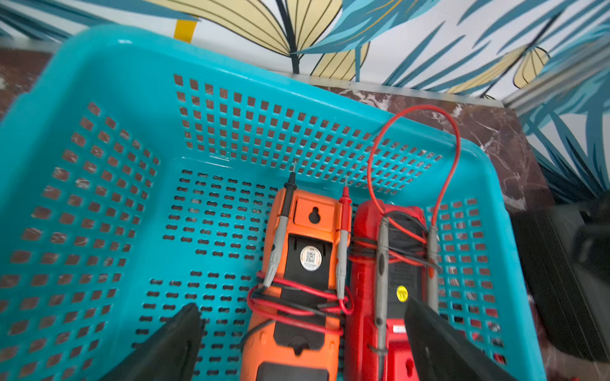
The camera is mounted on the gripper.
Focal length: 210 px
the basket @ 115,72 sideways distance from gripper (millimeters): left: 124
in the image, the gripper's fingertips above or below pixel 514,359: above
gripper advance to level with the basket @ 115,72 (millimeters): 95
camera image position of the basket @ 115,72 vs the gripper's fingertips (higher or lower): higher
